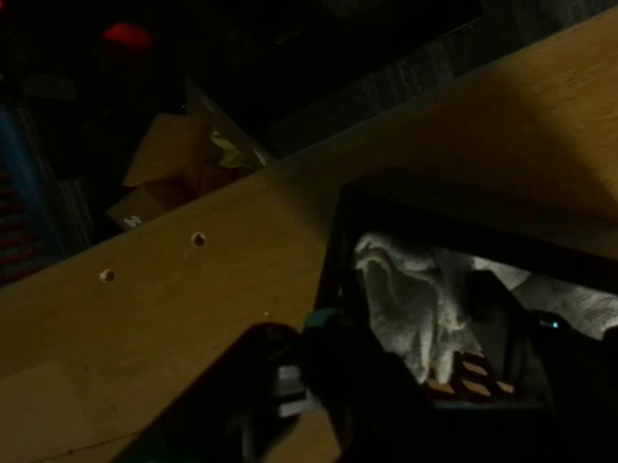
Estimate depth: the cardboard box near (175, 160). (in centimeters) 121.4 centimeters
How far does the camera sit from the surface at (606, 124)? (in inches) 9.3 inches
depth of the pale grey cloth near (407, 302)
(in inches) 7.4 inches
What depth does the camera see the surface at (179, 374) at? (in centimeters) 34.8 centimeters
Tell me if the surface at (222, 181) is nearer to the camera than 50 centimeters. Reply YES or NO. NO
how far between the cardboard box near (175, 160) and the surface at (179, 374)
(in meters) 0.943 meters
